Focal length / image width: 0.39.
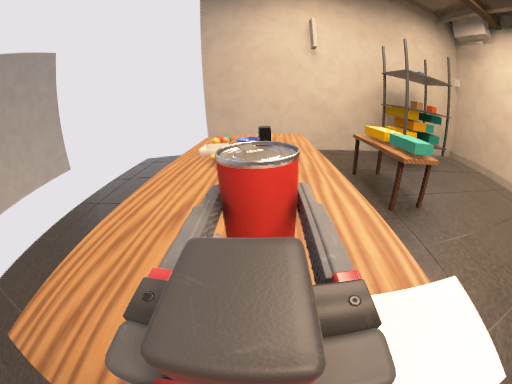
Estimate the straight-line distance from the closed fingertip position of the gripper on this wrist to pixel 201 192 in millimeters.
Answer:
663

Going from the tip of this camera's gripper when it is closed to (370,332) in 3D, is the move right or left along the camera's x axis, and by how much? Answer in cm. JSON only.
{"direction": "right", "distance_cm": 2.9}

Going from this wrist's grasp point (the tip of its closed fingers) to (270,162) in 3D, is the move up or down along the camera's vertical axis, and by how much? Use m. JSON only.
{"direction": "up", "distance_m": 0.018}

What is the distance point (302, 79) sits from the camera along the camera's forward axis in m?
3.719

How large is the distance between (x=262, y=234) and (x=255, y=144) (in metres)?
0.078

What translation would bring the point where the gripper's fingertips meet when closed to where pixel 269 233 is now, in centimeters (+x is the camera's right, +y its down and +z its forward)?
(0.7, 2.9, -3.0)

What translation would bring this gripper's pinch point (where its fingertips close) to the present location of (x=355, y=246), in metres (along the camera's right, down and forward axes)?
(0.248, 0.137, 0.282)

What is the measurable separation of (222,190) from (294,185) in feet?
0.164

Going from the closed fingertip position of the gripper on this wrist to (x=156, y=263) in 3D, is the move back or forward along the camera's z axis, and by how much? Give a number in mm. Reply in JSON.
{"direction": "forward", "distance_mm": 260}

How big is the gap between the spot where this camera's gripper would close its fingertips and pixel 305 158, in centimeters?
104.9

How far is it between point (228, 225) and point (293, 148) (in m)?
0.077

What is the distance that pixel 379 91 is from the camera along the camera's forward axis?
3.661 metres

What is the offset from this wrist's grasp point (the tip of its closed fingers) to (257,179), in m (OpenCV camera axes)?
(-0.002, -0.008, -0.049)

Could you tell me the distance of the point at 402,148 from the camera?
68.45 inches

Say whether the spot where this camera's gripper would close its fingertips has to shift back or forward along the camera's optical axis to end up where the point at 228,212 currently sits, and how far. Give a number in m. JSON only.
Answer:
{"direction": "back", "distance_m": 0.027}

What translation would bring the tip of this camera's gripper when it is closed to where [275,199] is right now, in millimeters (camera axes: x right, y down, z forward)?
(10, 4, -40)

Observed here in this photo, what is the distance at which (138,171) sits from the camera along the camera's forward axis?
3703mm

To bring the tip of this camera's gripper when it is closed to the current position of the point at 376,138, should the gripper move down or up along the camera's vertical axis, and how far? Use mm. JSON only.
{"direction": "up", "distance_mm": 766}

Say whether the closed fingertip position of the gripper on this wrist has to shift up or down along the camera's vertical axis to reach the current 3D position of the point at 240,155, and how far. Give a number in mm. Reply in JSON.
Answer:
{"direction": "up", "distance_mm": 27}

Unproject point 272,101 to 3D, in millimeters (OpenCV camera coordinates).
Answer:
(351, -1928, 3964)
